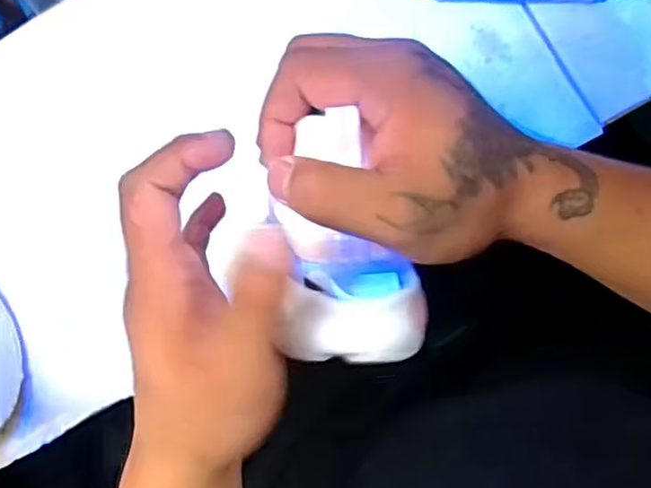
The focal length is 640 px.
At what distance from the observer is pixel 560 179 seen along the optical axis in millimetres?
266

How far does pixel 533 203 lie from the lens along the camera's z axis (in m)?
0.27

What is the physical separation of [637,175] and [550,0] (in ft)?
0.70

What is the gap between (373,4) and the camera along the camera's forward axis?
46.3cm

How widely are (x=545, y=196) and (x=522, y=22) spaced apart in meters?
0.23

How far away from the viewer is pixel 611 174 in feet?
0.89

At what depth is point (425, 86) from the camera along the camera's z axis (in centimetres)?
24.7

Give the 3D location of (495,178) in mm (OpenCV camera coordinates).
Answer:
(69, -27, 257)

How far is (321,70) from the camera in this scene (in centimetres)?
25.7

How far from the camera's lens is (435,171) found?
246 mm

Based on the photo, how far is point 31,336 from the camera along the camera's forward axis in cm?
52.2

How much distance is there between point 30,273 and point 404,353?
36.4cm

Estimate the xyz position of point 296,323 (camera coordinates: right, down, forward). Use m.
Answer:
(-0.012, 0.034, 0.277)

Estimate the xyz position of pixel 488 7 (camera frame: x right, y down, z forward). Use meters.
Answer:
(0.115, -0.166, 0.441)

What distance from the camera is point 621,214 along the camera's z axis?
27.0cm
